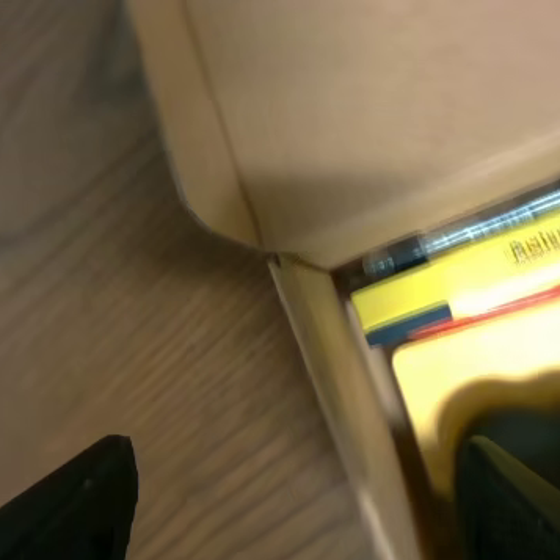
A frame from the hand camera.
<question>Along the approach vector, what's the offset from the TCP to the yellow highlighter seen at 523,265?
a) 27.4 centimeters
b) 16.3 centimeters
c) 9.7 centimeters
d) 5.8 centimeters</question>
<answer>c</answer>
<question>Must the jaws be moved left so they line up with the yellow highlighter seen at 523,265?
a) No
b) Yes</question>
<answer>a</answer>
